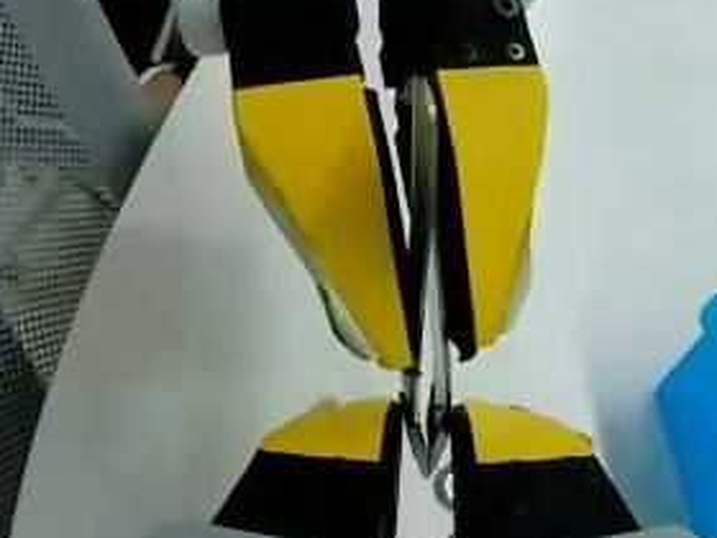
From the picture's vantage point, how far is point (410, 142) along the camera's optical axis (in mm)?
91

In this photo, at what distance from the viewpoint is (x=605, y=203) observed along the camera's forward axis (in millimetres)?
260

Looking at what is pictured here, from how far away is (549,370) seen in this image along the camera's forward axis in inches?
7.75

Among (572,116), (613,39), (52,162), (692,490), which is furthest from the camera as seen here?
(613,39)

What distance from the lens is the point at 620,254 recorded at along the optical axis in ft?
0.777

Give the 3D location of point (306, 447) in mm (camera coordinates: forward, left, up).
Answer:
(92, 10, -32)

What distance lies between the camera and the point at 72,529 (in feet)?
0.467

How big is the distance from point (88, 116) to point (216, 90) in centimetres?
7.9

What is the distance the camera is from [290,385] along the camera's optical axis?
18.6cm

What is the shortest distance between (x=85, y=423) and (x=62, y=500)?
30 mm

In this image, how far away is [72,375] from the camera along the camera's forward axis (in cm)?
17.6

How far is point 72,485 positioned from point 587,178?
276 mm

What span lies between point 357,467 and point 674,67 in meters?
0.441

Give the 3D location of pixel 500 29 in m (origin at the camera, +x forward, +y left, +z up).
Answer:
(0.085, -0.024, 0.041)

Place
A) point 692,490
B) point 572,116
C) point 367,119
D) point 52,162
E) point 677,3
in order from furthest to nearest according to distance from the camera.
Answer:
point 677,3
point 572,116
point 52,162
point 692,490
point 367,119

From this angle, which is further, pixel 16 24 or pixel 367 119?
pixel 16 24

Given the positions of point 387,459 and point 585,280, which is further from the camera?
point 585,280

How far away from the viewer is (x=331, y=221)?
81mm

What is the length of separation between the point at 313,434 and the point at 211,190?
6.67 inches

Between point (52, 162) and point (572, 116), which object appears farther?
point (572, 116)

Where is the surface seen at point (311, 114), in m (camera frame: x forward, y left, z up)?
(0.079, 0.007, 0.023)

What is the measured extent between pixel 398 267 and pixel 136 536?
0.130 metres

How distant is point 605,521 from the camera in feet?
0.217
